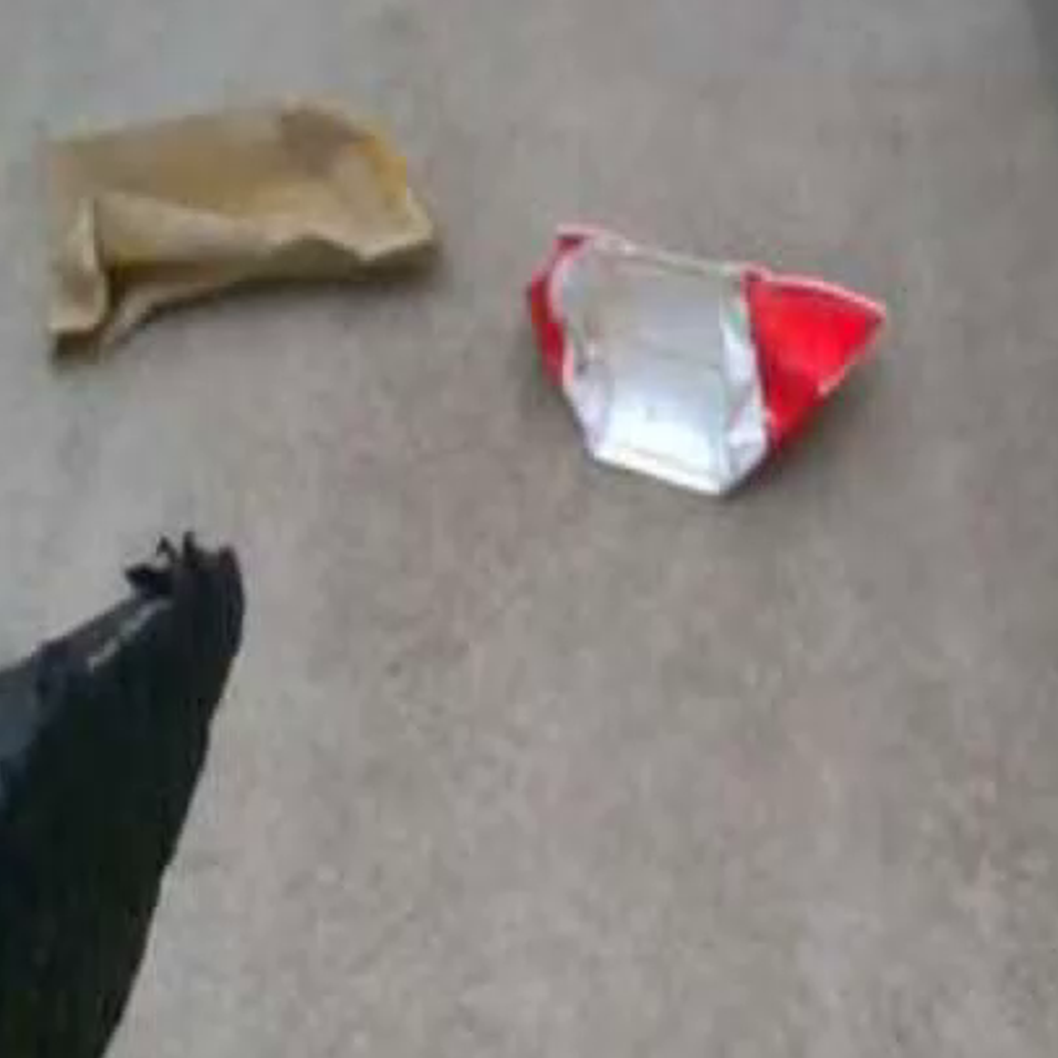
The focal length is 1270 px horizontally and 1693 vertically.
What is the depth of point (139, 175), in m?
0.576
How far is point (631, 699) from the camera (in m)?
0.482
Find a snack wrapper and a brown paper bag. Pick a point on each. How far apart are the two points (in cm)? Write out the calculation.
Snack wrapper: pixel (686, 363), depth ≈ 52.9 cm
Brown paper bag: pixel (175, 212), depth ≈ 58.0 cm
Gap across the image ≈ 24.1 cm
Depth gap = 58.0 - 52.9 = 5.1 cm
Straight-line distance = √(gap across the image² + depth gap²) = √(24.1² + 5.1²) = 24.6 cm
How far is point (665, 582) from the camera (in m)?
0.513
